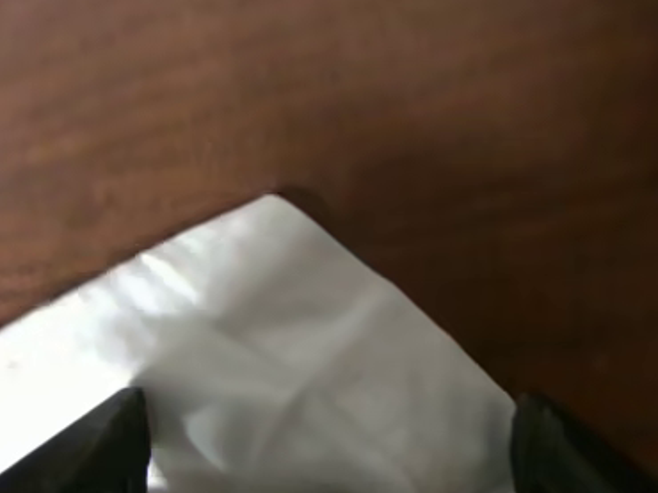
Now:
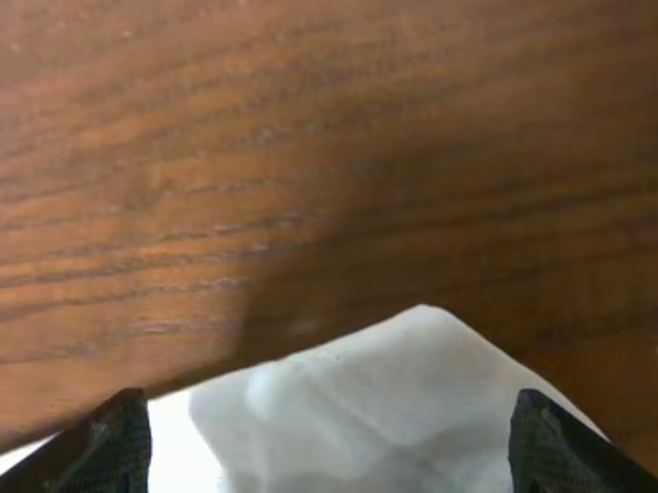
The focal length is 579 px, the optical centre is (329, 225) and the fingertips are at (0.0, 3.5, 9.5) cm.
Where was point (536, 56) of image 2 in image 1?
[479, 65]
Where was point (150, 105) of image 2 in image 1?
[95, 120]
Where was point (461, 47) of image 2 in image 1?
[404, 57]
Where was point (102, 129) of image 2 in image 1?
[47, 144]
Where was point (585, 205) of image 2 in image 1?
[526, 217]
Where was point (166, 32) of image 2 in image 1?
[112, 47]
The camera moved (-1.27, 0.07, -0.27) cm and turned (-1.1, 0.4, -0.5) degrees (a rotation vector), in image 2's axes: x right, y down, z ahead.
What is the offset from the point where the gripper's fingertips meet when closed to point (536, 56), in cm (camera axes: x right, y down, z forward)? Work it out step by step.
Match in image 1: (479, 65)
Lens distortion: small
Without the rotation = (479, 65) rotated by (1.1, -0.4, 0.5) degrees = (477, 55)
Shift in x = 477 − 536 = -59 px
Pixels from centre = 477 − 329 = 148 px
Depth = (focal length × move right − pixels from centre × move ahead) ÷ shift = (579 × (-1.27) − 148 × (-0.27)) ÷ (-59) = (-735.33 − (-39.96)) ÷ (-59) = -695.37 ÷ (-59) = 11.8 cm
Right of the camera = (x − centre x) × depth ÷ focal length = (536 − 329) × 11.8 ÷ 579 = 4.2 cm
Down from the camera = (y − centre y) × depth ÷ focal length = (56 − 225) × 11.8 ÷ 579 = -3.4 cm
Offset = (right, down, depth) − fingertips = (4.2, -3.4, 11.8) − (0.0, 3.5, 9.5) = (4.2, -6.9, 2.3) cm
Between the fingers? no
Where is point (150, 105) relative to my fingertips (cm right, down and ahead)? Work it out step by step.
Match in image 1: (95, 120)
Lens distortion: small
Without the rotation = (95, 120) rotated by (1.1, -0.4, 0.5) degrees = (90, 106)
Shift in x = 90 − 150 = -60 px
Pixels from centre = 90 − 329 = -239 px
Depth = (focal length × move right − pixels from centre × move ahead) ÷ shift = (579 × (-1.27) − (-239) × (-0.27)) ÷ (-60) = (-735.33 − 64.53) ÷ (-60) = -799.86 ÷ (-60) = 13.3 cm
Right of the camera = (x − centre x) × depth ÷ focal length = (150 − 329) × 13.3 ÷ 579 = -4.1 cm
Down from the camera = (y − centre y) × depth ÷ focal length = (105 − 225) × 13.3 ÷ 579 = -2.8 cm
Offset = (right, down, depth) − fingertips = (-4.1, -2.8, 13.3) − (0.0, 3.5, 9.5) = (-4.1, -6.3, 3.8) cm
Between the fingers? no
